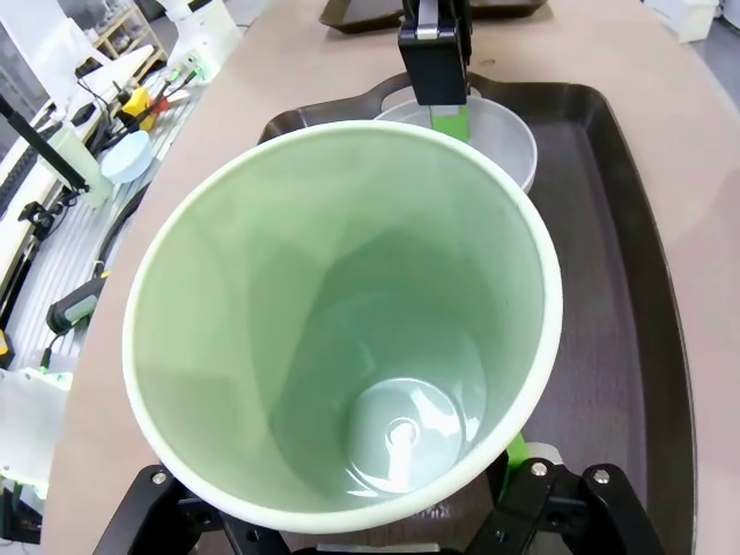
Quick sanity check: the cup near <347, 324> more than 8.8 cm out from the camera? Yes or no?
Yes.
Let me know whether pixel <568, 456> is farther from the camera than 30 cm. Yes or no?
No.
Pixel <448, 513> and pixel <78, 50>: which of them is farther from the lens? Answer in a sentence.
I think pixel <78, 50>.
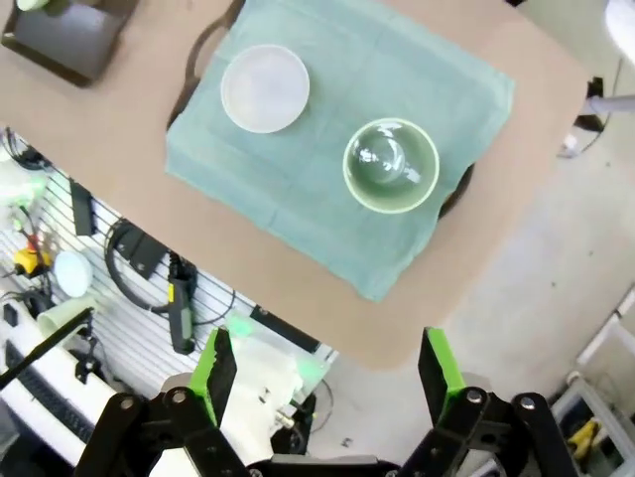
Quick sanity check: the green cup near <392, 165> more than 100 cm out from the camera? Yes or no?
No.
Let me know whether the bowl near <265, 88> is farther from the camera than 20 cm. Yes or no?
Yes.
Pixel <58, 259> and the mat near <299, 169>: which of them is farther from the lens? Answer in a sentence.
I think pixel <58, 259>.
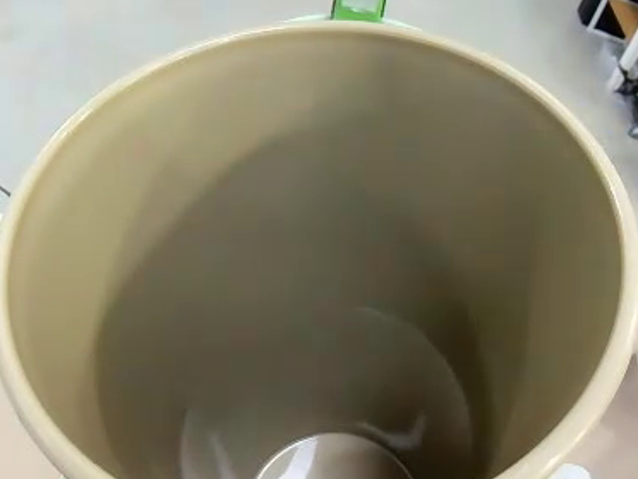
Quick sanity check: pixel <167, 194> more than 8.4 cm out from the camera? Yes or no?
Yes.
Let me know whether pixel <314, 9> is farther from the camera than 190 cm. Yes or no?
Yes.
Pixel <129, 296> and pixel <24, 459>: which of them is farther from the lens? Answer in a sentence.
I think pixel <24, 459>.
